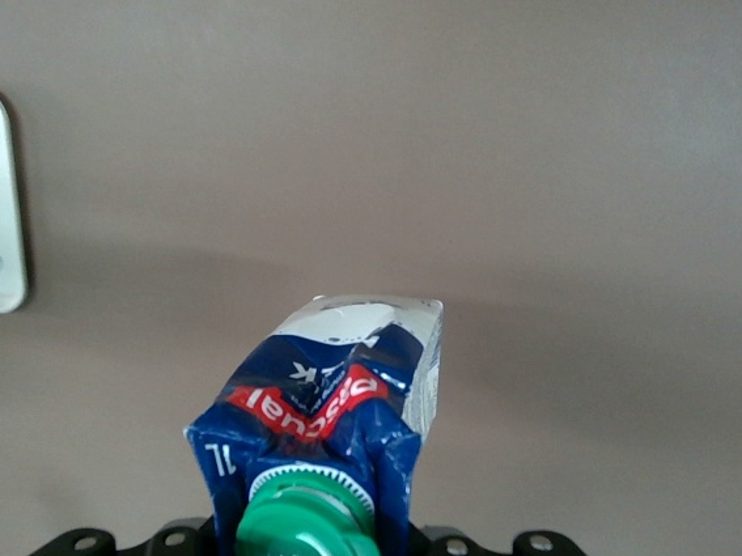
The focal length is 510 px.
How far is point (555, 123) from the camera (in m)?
0.424
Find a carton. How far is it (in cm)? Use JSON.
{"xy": [321, 394], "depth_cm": 14.9}
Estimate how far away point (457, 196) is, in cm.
45.1
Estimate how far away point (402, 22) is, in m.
0.407
